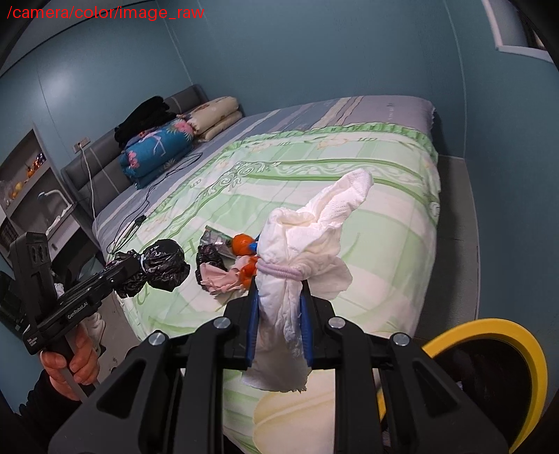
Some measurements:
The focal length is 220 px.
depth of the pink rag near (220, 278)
Close to 351 millimeters.
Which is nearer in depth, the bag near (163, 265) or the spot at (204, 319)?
The nearer one is the bag near (163, 265).
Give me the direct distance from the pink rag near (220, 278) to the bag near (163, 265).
Best guess: 161 millimeters.
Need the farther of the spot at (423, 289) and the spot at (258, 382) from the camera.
It would be the spot at (423, 289).
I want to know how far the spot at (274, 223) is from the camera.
Approximately 108 millimeters.
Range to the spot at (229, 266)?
About 421 millimeters.
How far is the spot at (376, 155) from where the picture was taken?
502 millimeters, roughly.
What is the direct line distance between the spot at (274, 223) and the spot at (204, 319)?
About 306 millimeters apart.
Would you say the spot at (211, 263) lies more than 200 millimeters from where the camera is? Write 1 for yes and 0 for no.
1
